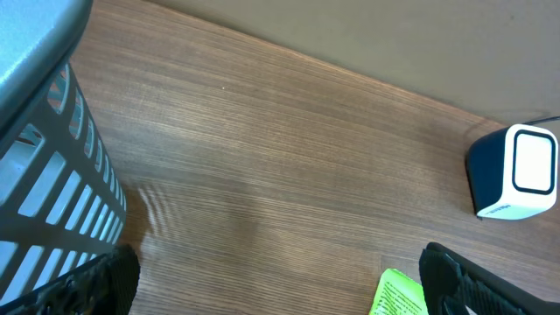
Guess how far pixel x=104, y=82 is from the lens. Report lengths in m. Depth: 0.362 meters.
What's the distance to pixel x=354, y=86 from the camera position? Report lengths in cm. The camera is 45.7 centimeters from pixel x=354, y=86.
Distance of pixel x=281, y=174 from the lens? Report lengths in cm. I'd say 37.1 centimeters.
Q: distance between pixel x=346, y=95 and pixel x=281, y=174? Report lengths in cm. ~17.4 centimeters
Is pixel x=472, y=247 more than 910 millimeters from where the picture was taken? No.
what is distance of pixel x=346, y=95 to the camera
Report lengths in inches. It's about 17.5 inches away.
